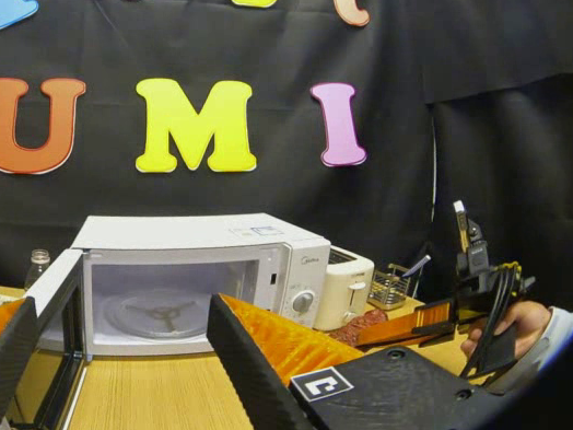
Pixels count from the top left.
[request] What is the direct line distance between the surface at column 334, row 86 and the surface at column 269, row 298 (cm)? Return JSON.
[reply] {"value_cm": 78.6}
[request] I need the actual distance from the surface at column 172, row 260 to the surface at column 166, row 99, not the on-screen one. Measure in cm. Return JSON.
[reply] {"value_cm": 59.6}
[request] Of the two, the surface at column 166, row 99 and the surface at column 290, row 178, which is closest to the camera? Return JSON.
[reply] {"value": "surface at column 166, row 99"}
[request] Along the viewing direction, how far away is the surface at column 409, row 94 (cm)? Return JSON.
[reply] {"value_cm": 116.2}
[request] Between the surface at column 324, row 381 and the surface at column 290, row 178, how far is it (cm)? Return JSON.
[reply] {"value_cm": 94.1}
